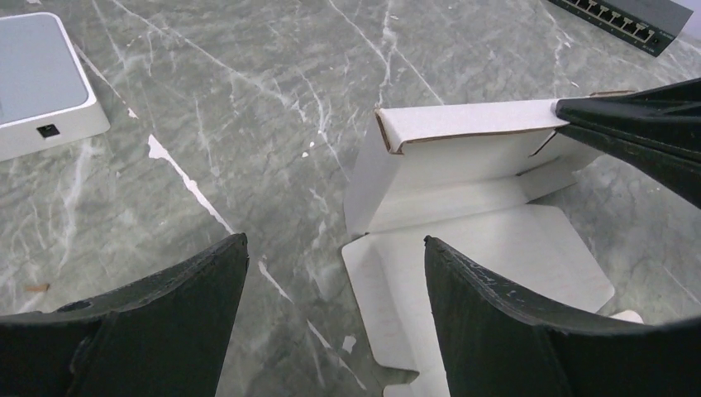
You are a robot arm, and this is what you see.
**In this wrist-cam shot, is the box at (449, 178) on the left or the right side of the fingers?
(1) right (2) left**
(1) right

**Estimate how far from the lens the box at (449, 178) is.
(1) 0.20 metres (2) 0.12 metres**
(1) 0.20 metres

